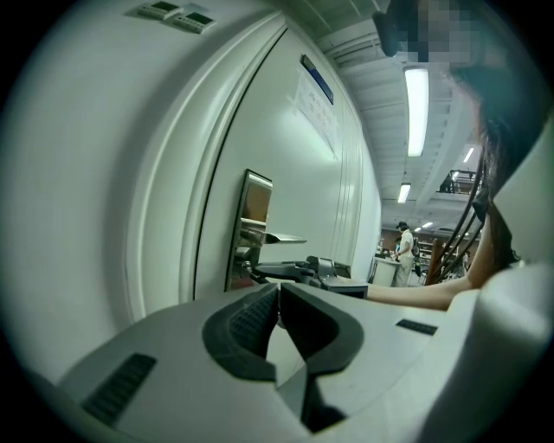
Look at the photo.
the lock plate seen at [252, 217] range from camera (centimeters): 27
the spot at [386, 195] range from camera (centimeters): 292
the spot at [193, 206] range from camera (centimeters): 20
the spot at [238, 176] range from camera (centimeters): 25
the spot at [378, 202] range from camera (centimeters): 223
